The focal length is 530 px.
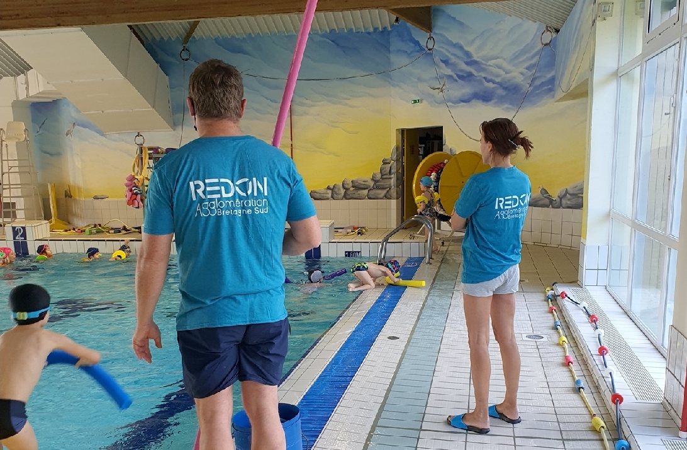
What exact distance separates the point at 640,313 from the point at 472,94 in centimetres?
604

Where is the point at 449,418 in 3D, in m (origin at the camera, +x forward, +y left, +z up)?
(2.79, -0.56, -1.02)

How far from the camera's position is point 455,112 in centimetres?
963

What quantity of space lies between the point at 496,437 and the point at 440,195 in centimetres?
491

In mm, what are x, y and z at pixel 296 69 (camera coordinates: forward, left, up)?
(1918, 170, 564)

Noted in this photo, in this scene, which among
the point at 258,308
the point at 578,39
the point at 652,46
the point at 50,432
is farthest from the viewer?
the point at 578,39

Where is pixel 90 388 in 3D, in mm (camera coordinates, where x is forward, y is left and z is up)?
(4039, 1928, -1246)

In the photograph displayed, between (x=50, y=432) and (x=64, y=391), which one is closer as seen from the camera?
(x=50, y=432)

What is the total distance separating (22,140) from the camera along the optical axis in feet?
36.2

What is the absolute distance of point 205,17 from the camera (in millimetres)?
6531

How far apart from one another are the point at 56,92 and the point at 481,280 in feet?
35.9

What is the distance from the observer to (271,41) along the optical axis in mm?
10828

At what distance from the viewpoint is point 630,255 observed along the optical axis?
4449 mm

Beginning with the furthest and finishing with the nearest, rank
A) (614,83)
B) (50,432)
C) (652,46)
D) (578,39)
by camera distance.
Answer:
(578,39) > (614,83) > (652,46) > (50,432)

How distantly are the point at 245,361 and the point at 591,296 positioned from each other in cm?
419

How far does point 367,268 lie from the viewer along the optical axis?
6.48 metres

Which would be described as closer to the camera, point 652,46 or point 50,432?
point 50,432

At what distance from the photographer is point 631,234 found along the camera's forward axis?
4.46 m

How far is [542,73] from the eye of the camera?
8641mm

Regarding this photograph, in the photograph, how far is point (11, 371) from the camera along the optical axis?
2.28 metres

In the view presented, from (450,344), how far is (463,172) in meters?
3.71

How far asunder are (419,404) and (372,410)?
0.92 ft
